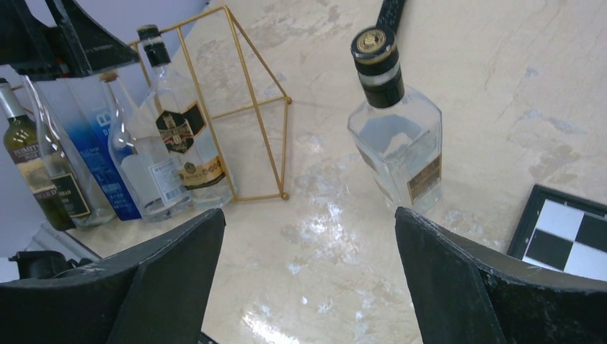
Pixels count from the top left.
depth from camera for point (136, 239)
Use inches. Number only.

23.2

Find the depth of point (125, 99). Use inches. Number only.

19.1

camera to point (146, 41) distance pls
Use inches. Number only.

17.2

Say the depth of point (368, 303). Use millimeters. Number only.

393

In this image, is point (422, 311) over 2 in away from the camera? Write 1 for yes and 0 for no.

1

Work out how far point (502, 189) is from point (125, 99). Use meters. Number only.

0.551

